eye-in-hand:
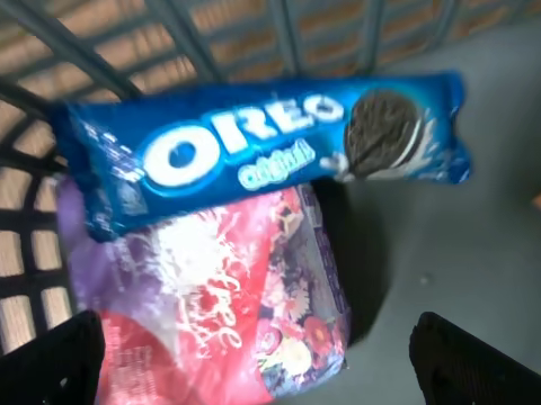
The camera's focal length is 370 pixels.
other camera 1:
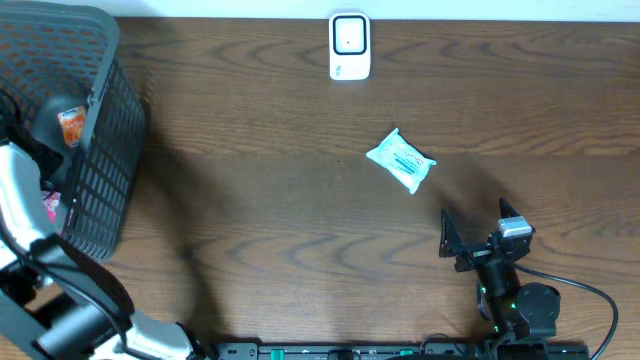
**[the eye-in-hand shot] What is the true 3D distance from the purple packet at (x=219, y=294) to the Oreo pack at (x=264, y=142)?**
6.8 cm

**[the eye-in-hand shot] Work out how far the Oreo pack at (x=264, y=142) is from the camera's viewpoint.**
14.8 cm

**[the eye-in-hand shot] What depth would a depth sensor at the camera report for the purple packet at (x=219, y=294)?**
15.9 cm

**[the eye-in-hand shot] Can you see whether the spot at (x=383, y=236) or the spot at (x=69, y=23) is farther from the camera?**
the spot at (x=383, y=236)

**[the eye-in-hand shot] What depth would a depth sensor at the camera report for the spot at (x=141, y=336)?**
16.0 cm

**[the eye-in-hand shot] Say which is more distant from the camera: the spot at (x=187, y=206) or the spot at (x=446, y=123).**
the spot at (x=446, y=123)

